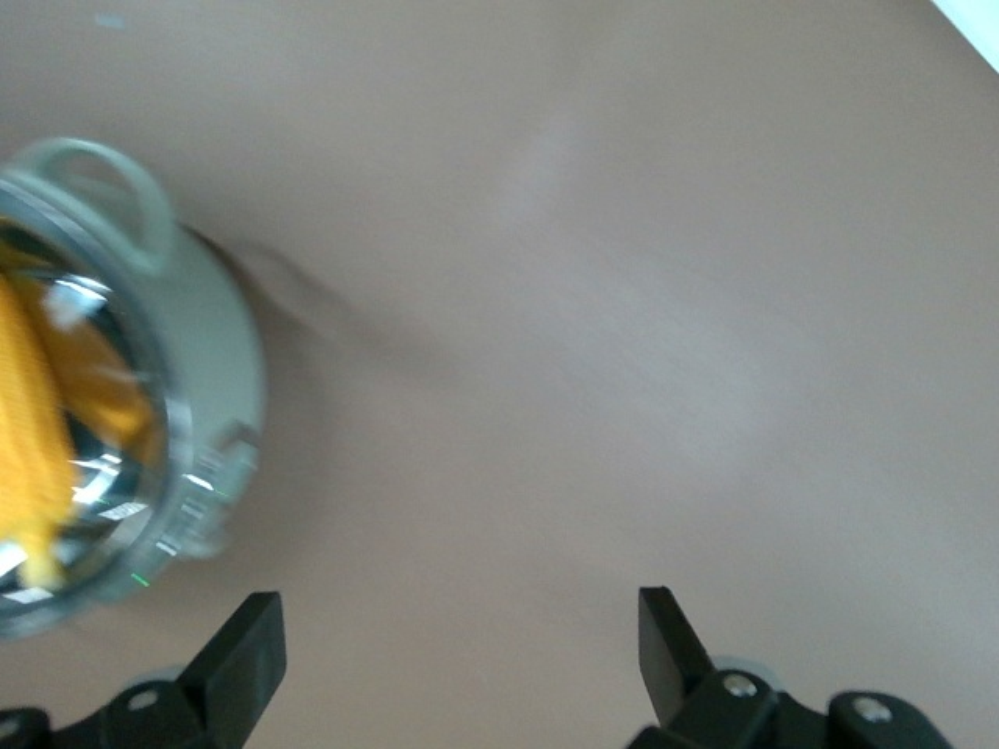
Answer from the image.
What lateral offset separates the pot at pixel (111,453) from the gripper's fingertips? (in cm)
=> 20.4 centimetres left.
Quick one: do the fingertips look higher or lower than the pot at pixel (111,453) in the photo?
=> Lower.
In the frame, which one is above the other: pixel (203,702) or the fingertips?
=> The fingertips.
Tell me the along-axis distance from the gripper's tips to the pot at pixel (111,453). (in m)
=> 0.169 metres.
